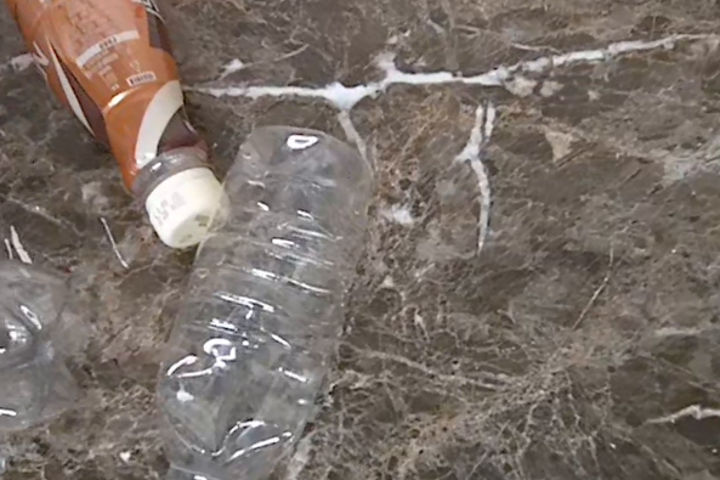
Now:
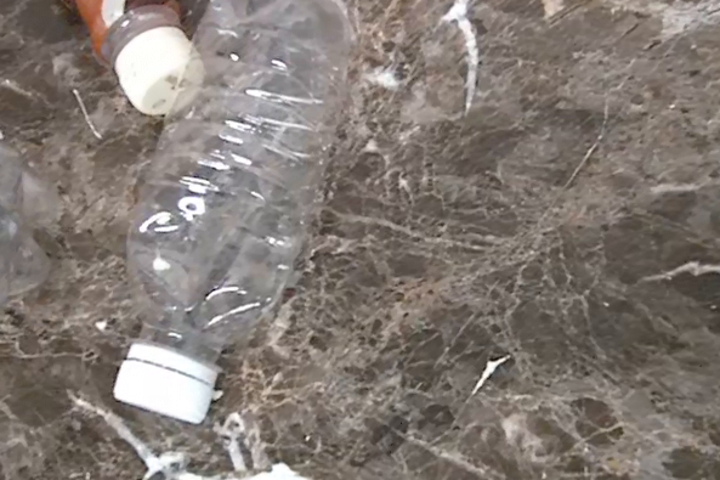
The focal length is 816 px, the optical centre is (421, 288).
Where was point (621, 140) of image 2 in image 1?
[625, 283]
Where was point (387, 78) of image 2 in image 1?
[404, 215]
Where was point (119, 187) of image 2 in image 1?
[144, 317]
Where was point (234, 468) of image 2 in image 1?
out of view
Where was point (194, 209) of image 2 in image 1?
[223, 353]
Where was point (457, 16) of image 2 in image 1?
[470, 156]
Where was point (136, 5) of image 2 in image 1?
[168, 148]
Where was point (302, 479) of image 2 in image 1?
out of view
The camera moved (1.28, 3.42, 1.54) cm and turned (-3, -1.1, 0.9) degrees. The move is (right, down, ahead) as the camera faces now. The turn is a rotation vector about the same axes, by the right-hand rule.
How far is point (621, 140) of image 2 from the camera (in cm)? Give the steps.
Same point in image 1: (625, 283)
Lens distortion: small, but non-square pixels can throw off triangulation
Depth ≈ 32.6 cm
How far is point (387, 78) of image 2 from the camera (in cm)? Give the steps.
Same point in image 1: (404, 215)
Lens distortion: small, but non-square pixels can throw off triangulation
Depth ≈ 34.5 cm
